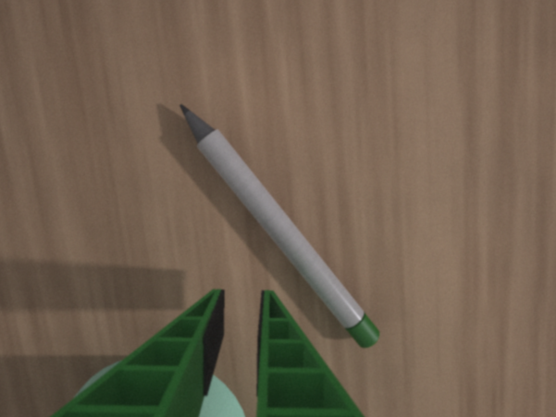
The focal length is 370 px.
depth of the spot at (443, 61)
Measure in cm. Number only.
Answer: 14.3
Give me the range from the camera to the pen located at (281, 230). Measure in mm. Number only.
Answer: 142
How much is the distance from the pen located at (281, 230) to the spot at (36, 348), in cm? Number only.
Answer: 12.1
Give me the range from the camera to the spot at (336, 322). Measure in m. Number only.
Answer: 0.159
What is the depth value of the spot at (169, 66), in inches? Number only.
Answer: 5.6
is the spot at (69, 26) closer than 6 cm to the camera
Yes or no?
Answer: no
